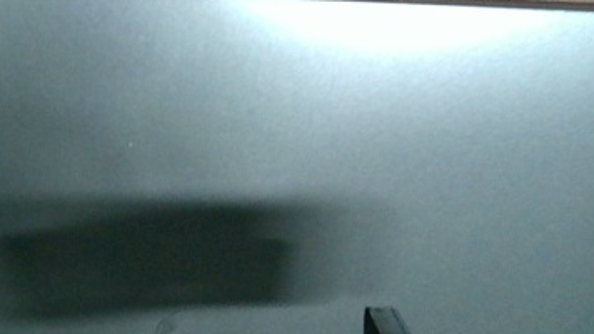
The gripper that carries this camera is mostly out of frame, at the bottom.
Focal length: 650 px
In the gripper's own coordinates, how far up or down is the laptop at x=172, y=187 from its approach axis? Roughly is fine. Go 0.03 meters up.
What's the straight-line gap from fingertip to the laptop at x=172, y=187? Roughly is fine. Something like 0.03 meters.
